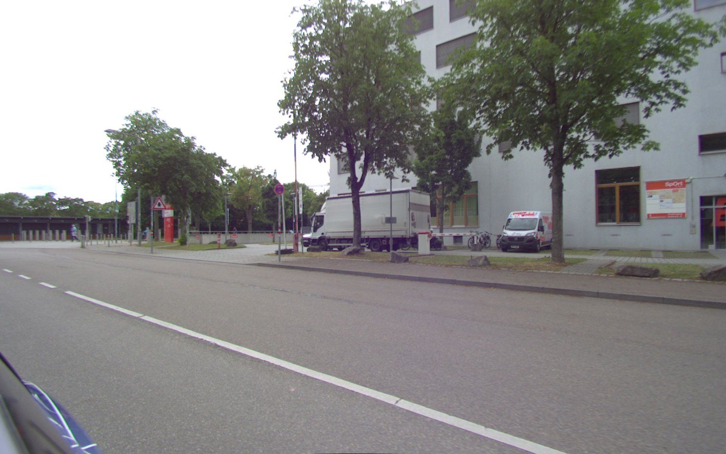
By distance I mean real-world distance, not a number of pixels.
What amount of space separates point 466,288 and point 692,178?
20664 millimetres

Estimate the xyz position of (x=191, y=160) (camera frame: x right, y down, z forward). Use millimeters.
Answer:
(-11294, -4298, 25605)

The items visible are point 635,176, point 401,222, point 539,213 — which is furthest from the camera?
point 635,176

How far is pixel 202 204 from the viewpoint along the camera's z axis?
46.6m

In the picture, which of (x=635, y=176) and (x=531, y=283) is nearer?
(x=531, y=283)

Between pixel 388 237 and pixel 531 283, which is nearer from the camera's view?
pixel 531 283

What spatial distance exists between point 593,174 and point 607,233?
3682 mm

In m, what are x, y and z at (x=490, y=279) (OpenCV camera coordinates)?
(3.26, 1.28, 9.22)

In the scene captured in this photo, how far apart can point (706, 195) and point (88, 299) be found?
28.2 metres

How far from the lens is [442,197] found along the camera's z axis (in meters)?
30.7

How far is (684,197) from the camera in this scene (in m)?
21.2

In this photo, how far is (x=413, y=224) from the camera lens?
2094 cm

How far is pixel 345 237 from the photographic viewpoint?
76.8ft

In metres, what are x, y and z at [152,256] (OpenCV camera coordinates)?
(-11.01, 1.61, 20.33)

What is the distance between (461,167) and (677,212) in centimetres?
1228

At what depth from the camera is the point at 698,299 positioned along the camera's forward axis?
647cm

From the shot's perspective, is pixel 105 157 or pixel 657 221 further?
pixel 105 157

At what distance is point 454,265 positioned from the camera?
1219cm

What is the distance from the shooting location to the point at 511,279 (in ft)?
30.2

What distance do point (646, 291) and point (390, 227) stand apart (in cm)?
1466

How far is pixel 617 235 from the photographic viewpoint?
23205 millimetres

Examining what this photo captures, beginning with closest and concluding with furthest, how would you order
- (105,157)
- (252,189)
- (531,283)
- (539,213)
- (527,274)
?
(531,283) → (527,274) → (539,213) → (105,157) → (252,189)

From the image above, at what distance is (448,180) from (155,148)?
1979cm
